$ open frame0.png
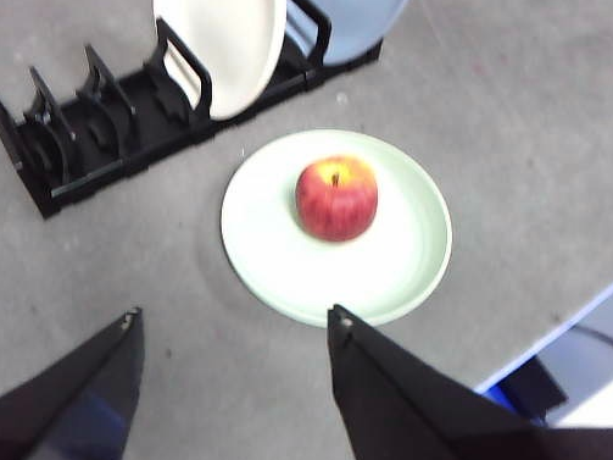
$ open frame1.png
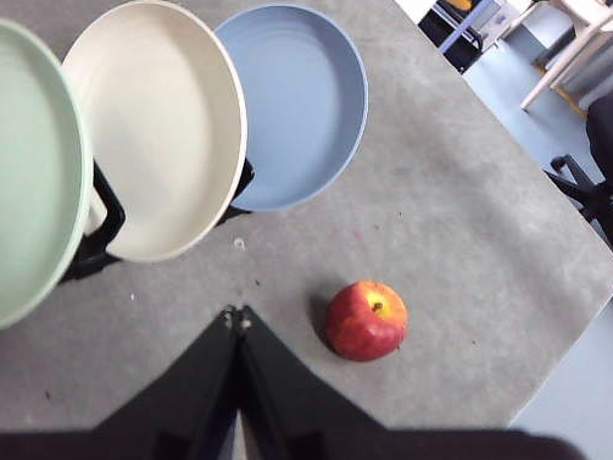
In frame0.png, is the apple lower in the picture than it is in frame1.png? no
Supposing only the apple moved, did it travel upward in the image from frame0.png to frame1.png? no
